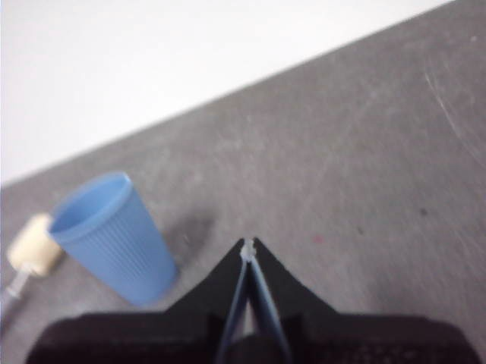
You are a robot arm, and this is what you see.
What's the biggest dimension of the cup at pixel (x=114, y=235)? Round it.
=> Approximately 13cm.
